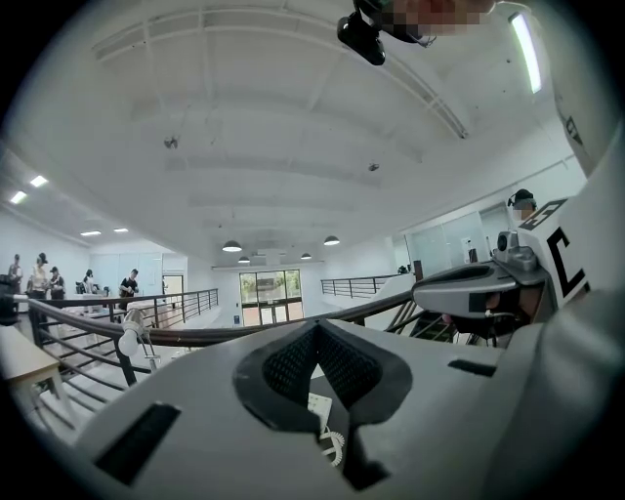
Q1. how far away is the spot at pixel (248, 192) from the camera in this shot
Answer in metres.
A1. 3.902 m

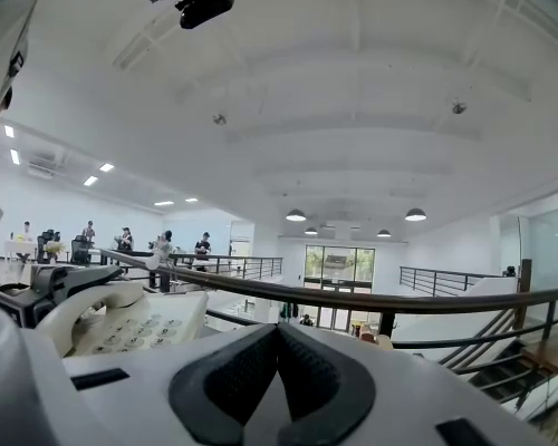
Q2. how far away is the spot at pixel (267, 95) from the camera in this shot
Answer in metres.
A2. 2.638 m

